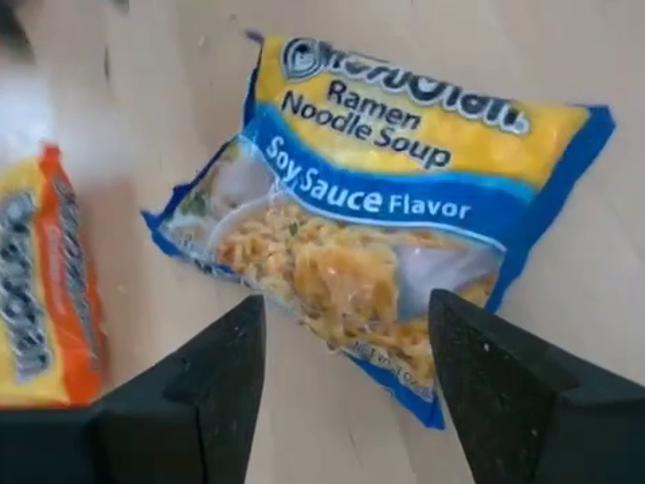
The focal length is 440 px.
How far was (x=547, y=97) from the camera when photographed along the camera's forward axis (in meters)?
0.166

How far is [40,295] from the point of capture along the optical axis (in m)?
0.193

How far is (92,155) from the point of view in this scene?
23.9 centimetres

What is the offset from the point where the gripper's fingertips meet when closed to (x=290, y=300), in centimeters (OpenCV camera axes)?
(-1.8, 0.1, 4.2)

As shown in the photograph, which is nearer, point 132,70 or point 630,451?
point 630,451

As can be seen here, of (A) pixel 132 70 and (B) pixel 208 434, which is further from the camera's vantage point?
(A) pixel 132 70

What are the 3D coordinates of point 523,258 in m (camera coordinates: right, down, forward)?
(0.066, 0.006, 0.147)

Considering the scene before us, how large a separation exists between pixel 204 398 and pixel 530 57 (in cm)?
17.4

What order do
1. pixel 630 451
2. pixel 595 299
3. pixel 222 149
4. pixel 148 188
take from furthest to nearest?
pixel 148 188 > pixel 222 149 > pixel 595 299 > pixel 630 451

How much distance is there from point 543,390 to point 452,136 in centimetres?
10.3

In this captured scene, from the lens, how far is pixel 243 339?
3.10 inches

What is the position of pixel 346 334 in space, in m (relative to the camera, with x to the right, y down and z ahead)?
(0.007, 0.030, 0.143)

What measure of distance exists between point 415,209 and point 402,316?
0.114ft

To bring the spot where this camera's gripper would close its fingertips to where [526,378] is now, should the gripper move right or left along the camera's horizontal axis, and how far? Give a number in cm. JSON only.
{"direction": "right", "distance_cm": 2.4}

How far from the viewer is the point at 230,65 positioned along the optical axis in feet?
0.720

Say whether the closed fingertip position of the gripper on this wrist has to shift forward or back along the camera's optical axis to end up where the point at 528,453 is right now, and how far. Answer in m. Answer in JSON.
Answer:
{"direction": "back", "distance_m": 0.042}

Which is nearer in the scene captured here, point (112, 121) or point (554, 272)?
point (554, 272)

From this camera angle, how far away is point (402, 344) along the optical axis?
0.443 feet

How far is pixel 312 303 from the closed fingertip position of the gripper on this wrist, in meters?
0.040

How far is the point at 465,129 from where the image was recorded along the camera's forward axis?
0.148 metres

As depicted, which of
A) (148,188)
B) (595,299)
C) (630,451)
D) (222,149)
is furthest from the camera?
(148,188)

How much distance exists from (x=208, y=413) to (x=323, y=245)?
92 mm

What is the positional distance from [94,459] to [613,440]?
55mm

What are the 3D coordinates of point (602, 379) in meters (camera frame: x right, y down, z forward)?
(0.041, 0.020, 0.064)

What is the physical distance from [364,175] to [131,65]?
172 mm

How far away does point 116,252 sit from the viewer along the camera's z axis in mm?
218

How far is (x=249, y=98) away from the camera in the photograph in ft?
0.617
